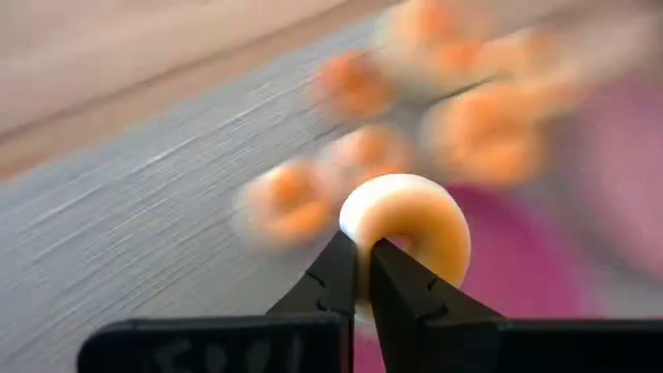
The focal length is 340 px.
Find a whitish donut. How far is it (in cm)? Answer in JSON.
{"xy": [286, 207], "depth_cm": 19.9}
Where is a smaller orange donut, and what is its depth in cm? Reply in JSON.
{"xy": [353, 86], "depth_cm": 23.9}
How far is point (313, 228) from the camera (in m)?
0.202
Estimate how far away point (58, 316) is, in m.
0.167
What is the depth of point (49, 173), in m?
0.180
